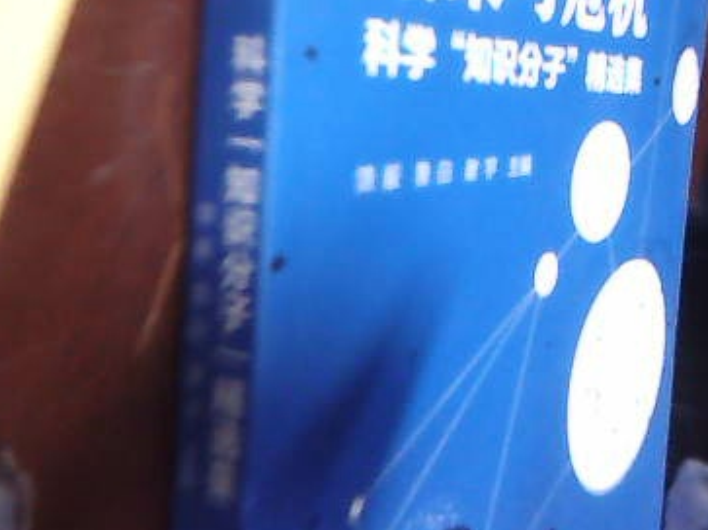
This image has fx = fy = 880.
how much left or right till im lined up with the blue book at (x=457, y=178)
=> Right 13 millimeters
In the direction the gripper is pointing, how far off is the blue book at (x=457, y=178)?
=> 65 millimeters
